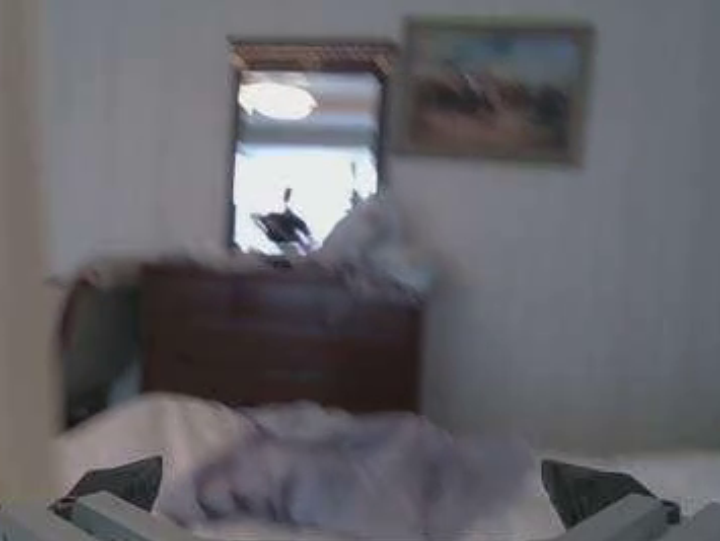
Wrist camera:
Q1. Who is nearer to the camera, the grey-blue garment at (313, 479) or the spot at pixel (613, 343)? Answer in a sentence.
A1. It looks like the grey-blue garment at (313, 479) is nearer.

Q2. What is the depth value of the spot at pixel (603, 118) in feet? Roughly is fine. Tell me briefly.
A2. About 11 feet from the camera.

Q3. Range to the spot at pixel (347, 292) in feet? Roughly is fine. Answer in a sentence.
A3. It's about 10 feet away.

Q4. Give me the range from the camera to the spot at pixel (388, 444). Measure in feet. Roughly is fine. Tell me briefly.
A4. 4 feet from the camera.

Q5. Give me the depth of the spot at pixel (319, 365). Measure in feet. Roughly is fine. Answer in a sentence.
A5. The camera is 10 feet from the spot at pixel (319, 365).

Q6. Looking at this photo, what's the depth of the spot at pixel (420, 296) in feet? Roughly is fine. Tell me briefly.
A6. 10 feet or so.

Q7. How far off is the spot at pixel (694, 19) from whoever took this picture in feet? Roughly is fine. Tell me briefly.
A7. Estimated at 11 feet.

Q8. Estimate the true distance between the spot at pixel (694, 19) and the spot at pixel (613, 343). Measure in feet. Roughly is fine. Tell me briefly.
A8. Just about 5 feet.

